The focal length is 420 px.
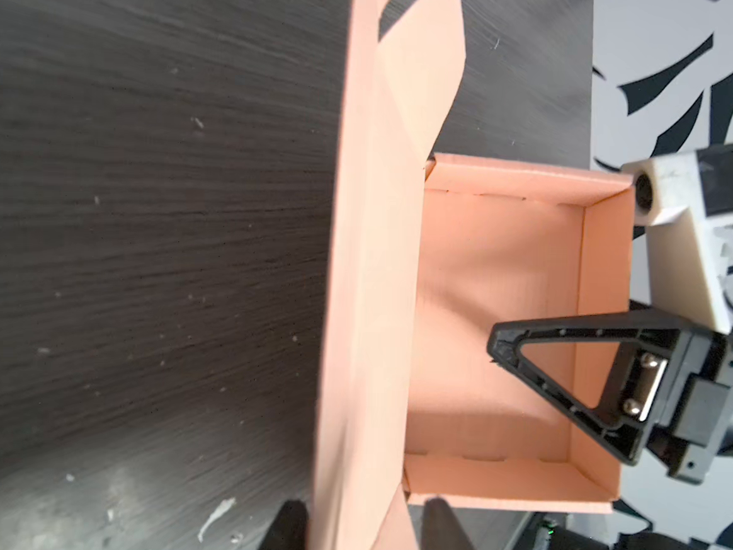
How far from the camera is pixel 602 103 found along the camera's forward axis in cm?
62.5

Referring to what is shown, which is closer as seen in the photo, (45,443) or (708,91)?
(45,443)

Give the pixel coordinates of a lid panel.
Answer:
(363, 316)

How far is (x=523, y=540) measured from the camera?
0.401 m

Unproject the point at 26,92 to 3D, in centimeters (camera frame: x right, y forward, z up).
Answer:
(-8.4, 10.4, 4.2)

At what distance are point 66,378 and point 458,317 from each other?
18.2cm

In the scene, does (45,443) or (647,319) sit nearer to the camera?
(45,443)

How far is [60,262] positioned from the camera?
11.0cm

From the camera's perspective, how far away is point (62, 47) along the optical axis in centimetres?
10.9

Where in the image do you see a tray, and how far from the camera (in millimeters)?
(604, 252), 230 millimeters

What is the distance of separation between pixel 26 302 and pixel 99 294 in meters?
0.017

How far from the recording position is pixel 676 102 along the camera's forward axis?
573mm

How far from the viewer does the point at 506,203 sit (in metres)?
0.238

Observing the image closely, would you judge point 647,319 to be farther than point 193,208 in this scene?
Yes

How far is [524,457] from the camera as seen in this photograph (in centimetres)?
23.7

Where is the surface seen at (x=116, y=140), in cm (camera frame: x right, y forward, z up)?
(-7.1, 12.0, 3.6)

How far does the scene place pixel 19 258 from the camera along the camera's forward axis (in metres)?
0.104

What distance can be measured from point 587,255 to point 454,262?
0.075m

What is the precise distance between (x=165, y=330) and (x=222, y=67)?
8.5 centimetres
